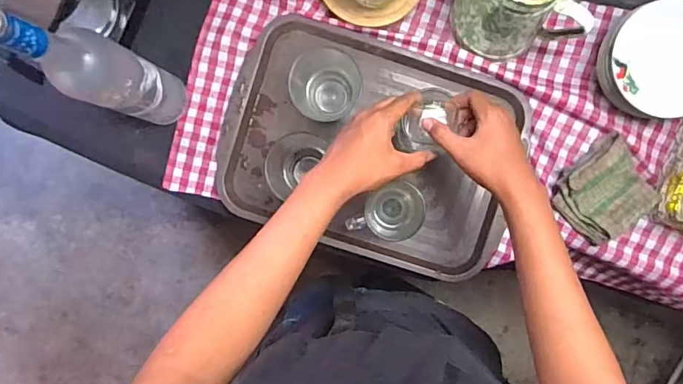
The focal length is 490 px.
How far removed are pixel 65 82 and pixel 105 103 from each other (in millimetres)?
44

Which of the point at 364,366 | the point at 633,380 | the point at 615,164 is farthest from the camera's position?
the point at 633,380

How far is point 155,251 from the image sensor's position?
4.985 ft

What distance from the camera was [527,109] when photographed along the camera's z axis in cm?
70.9

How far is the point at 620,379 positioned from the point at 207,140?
619 millimetres

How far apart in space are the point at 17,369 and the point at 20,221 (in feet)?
1.434

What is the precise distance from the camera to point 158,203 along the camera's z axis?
59.14 inches

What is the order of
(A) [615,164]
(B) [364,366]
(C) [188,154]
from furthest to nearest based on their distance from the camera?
(C) [188,154], (A) [615,164], (B) [364,366]

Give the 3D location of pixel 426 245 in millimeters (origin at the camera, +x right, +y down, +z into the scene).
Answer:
(129, 81, 726)

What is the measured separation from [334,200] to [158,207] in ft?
3.758

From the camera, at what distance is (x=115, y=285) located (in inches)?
59.58

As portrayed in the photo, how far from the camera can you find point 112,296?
4.973 ft

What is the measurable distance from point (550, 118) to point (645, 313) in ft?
3.579

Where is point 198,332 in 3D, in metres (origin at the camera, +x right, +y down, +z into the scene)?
(-0.120, 0.119, 0.420)

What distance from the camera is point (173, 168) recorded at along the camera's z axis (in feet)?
2.491

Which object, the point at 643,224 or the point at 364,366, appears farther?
the point at 643,224

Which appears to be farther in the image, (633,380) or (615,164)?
(633,380)

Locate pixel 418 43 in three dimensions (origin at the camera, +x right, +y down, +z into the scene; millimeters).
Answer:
(116, -220, 727)

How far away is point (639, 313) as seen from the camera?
143.8 cm

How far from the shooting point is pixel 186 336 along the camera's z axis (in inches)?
16.50

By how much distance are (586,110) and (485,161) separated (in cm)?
27.5

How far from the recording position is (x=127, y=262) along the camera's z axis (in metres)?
1.510

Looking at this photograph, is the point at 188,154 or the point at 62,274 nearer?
the point at 188,154
